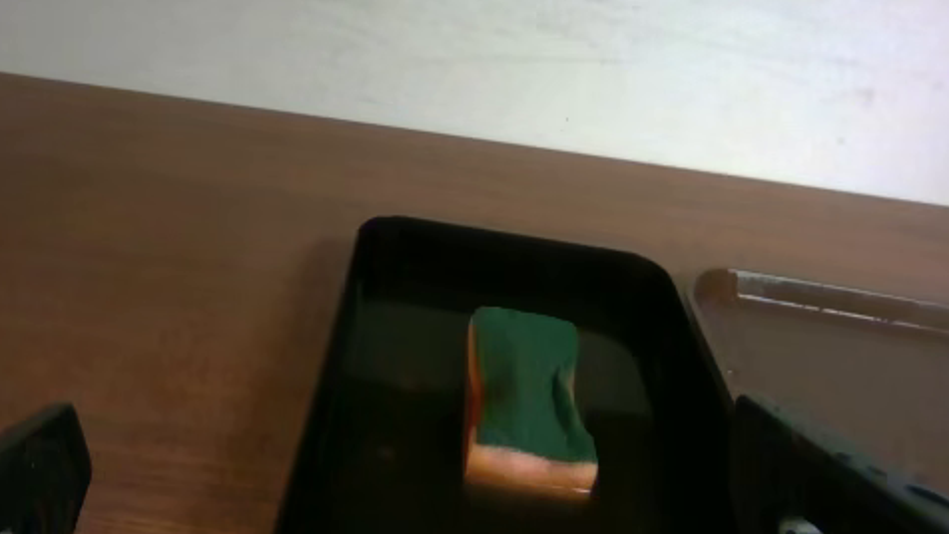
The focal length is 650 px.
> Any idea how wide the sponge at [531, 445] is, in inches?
~2.0 inches
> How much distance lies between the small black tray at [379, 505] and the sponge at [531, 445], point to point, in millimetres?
~70 millimetres
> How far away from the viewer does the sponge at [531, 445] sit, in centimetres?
~28.1 centimetres
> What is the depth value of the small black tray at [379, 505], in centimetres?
~27.5 centimetres
